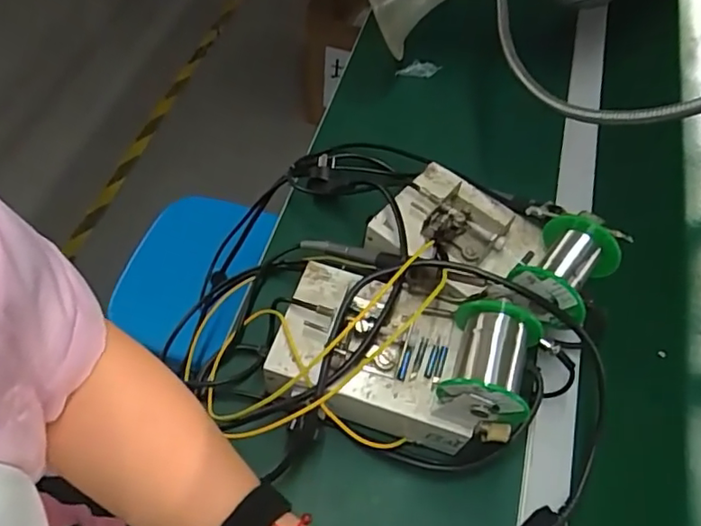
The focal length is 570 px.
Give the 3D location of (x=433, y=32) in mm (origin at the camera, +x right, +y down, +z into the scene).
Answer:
(108, -298, 738)

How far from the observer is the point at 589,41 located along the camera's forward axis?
2.665 ft

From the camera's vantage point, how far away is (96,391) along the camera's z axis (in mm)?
308

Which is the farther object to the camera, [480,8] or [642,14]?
[642,14]

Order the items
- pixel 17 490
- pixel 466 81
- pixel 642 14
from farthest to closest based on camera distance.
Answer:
pixel 642 14 → pixel 466 81 → pixel 17 490

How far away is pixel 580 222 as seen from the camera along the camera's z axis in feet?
1.63

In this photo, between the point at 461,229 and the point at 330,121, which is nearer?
the point at 461,229

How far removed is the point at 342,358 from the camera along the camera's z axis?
18.54 inches

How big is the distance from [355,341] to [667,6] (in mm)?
1198

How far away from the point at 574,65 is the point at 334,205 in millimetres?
495

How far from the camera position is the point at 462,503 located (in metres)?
0.49

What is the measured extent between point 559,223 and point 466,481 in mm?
242

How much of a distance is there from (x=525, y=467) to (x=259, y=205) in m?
0.42

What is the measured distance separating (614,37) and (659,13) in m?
0.11

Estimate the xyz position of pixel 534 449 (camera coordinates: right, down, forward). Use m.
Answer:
(0.170, 0.172, 0.525)

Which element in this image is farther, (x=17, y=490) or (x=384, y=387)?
(x=384, y=387)

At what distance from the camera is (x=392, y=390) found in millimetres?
472

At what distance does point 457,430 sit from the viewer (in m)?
0.46

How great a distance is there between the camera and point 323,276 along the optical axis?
523mm

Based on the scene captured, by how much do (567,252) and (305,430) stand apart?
269 millimetres

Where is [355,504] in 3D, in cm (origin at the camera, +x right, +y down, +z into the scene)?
(0.4, 21.0, 49.6)

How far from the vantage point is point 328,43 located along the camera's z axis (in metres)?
1.59

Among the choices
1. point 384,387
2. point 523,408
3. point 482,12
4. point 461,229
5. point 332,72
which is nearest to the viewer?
point 523,408
